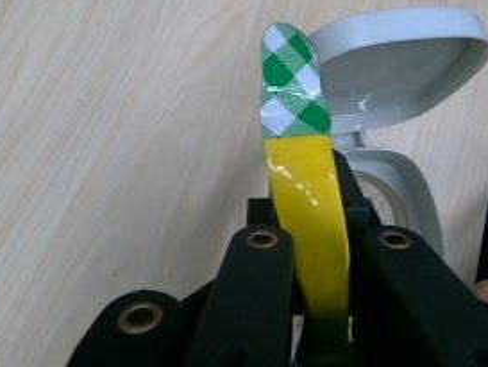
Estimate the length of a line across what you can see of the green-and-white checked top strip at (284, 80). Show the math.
Real size ~ 1.3 cm
Edges: (263, 80), (319, 80)
Size in pixels = 319 - 263 = 56 px
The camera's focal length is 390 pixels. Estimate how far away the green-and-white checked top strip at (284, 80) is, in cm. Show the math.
Distance = focal length * real size / size in pixels = 390 * 1.3 / 56 = 9.1 cm
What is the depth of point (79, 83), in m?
0.285
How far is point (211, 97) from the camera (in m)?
0.296
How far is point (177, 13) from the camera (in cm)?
31.1
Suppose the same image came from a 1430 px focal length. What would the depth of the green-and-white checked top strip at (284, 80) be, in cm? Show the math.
Distance = focal length * real size / size in pixels = 1430 * 1.3 / 56 = 33.2 cm
